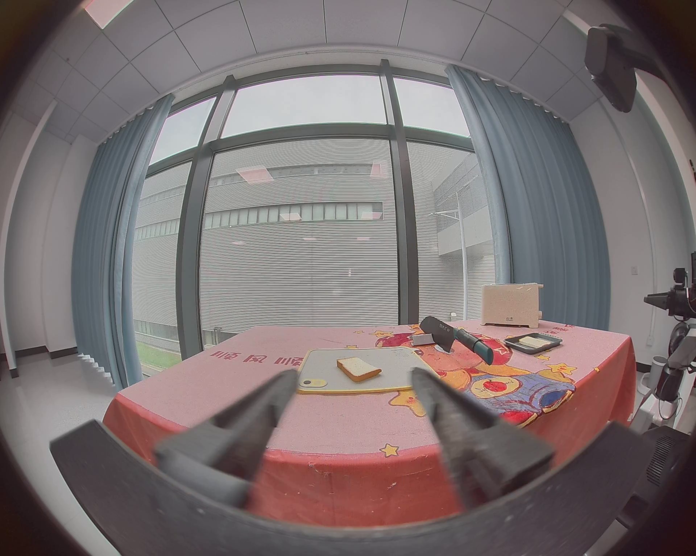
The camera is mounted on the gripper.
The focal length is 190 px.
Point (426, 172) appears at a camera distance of 1.102 meters.
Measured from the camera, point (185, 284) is 1.020 meters away.
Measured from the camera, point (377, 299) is 1.098 meters away.
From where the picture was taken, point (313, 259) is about 1.098 meters away.
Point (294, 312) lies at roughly 1.095 meters from the camera.
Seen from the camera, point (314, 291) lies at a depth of 1.097 meters.
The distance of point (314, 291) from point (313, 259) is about 0.183 meters.
